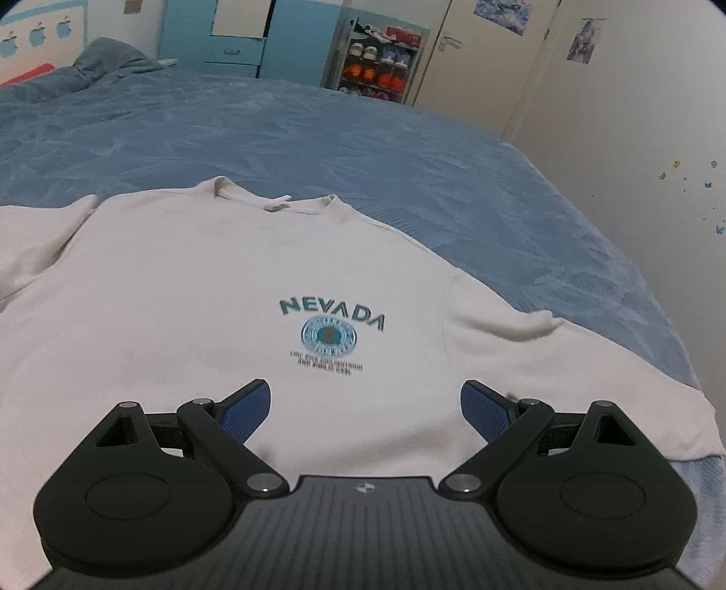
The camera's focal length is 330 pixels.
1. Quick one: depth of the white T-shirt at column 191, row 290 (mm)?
272 mm.
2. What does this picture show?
It shows a robot gripper in front of a white printed long-sleeved top laid flat in a bedroom.
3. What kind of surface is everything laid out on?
It is a bed with a blue cover.
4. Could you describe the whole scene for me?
A white long-sleeved top with a NEVADA print is spread out on a blue cover, with the dark gripper in the foreground. Behind it are a blue and white cabinet, a rack of shoes and a pale door with a picture on it. A light wall with small stickers runs along the right side.
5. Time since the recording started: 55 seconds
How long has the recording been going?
55 seconds
